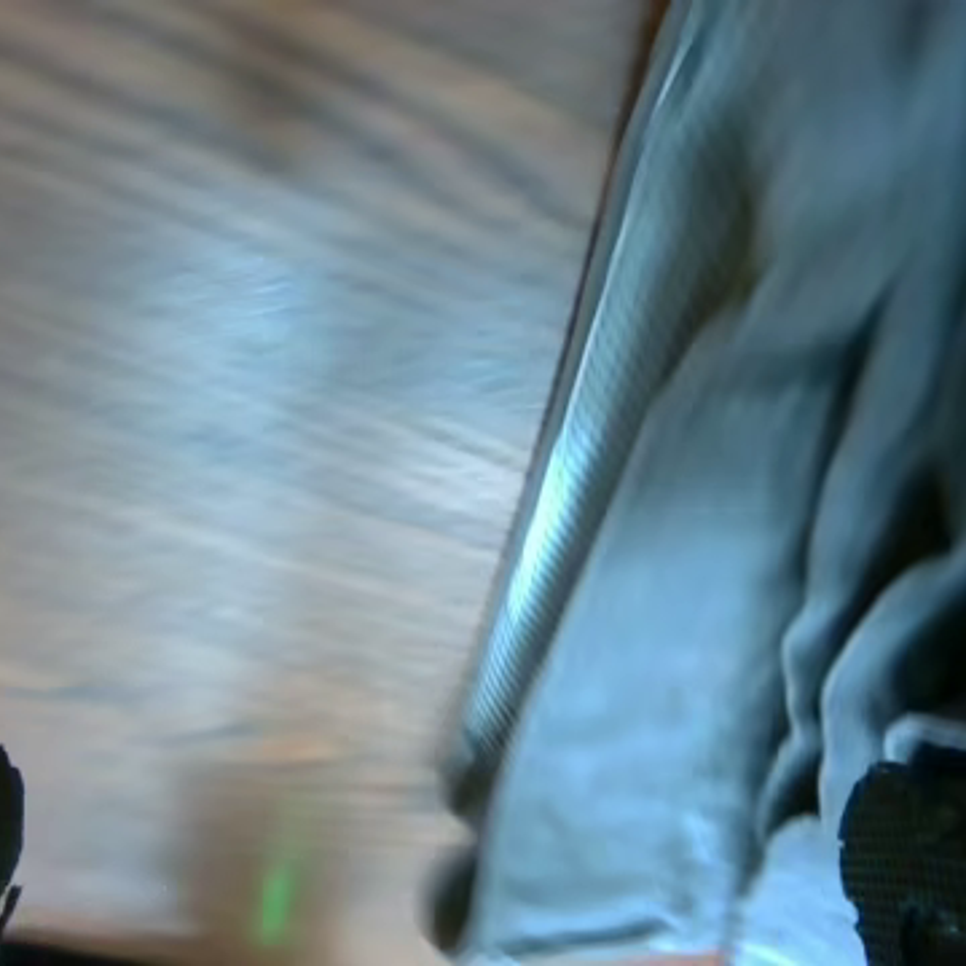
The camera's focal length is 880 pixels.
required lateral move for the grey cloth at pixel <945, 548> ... Right.
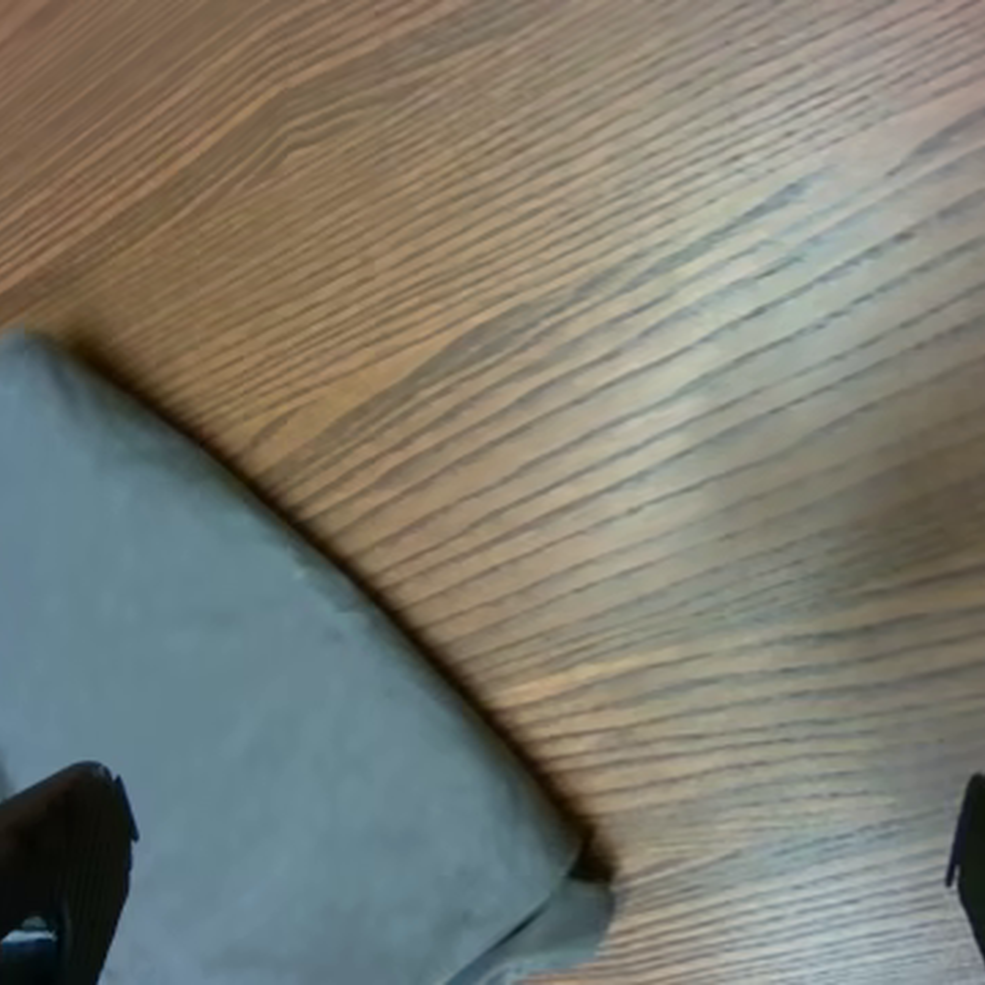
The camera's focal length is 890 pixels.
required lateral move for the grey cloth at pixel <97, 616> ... Left.
